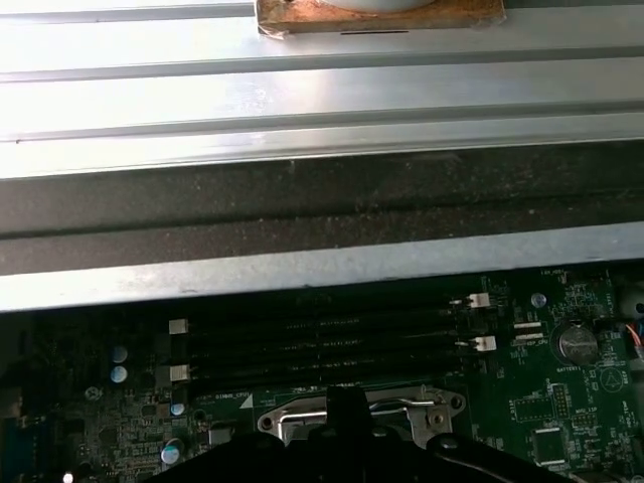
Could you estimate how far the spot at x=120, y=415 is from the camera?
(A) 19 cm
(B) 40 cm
(A) 19 cm
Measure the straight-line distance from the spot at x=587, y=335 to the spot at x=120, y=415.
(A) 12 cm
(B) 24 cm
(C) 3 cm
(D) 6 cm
(B) 24 cm
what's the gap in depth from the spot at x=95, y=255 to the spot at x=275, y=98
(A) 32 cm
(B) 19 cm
(B) 19 cm
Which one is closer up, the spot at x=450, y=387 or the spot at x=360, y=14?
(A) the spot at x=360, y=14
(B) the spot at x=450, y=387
(B) the spot at x=450, y=387
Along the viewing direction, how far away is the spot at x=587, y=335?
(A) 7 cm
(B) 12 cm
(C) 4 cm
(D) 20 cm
(D) 20 cm
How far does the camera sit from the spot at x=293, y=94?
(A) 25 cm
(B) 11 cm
(A) 25 cm
